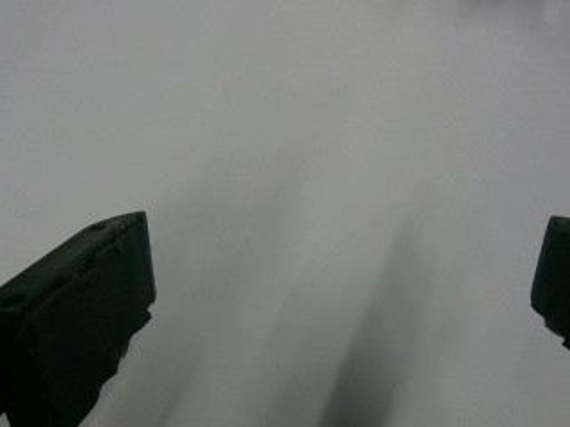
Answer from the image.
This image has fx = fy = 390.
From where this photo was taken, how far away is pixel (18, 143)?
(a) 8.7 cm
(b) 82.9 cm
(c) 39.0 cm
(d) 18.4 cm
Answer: d
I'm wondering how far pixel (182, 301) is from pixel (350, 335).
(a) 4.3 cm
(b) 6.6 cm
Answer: b
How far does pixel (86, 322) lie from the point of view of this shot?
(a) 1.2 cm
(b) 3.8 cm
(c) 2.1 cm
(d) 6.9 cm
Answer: d
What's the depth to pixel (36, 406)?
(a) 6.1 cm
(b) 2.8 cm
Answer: a
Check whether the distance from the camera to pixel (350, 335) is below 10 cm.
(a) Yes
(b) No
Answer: b
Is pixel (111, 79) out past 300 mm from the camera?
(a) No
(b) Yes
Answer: a
